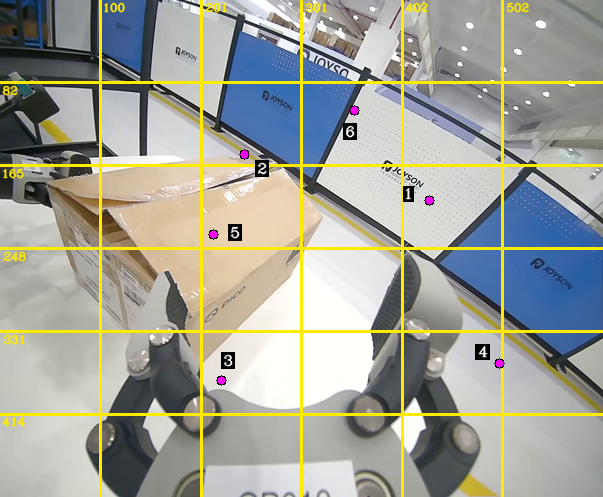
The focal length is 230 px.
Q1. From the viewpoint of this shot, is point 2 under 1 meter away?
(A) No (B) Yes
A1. (A)

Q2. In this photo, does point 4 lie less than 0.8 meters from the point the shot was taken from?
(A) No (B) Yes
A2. (A)

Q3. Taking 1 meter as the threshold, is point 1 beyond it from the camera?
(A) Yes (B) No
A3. (A)

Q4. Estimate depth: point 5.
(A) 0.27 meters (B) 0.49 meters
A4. (A)

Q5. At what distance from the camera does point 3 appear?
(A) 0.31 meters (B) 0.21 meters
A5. (A)

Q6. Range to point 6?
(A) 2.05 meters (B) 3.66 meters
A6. (A)

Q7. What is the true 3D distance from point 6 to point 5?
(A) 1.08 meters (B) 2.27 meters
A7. (B)

